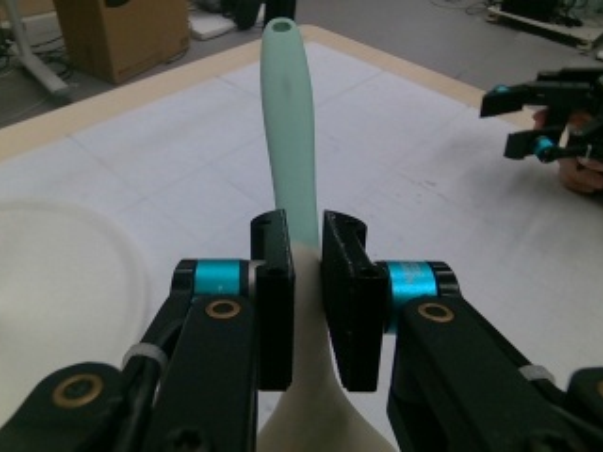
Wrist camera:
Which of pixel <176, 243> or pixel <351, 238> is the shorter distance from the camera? pixel <351, 238>
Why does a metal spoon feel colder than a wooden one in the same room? Metal conducts heat away from your hand faster than wood does, so it feels colder.
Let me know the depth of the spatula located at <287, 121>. 12.8 centimetres
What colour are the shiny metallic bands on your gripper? Bright blue
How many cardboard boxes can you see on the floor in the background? There is one cardboard box.
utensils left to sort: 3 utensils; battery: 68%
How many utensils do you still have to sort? 3 utensils
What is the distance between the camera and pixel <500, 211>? 39.3 centimetres
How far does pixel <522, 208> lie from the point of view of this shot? 40.0 centimetres
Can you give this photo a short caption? A robot gripper lines up its two black fingers around a kitchen utensil on a white-covered table.
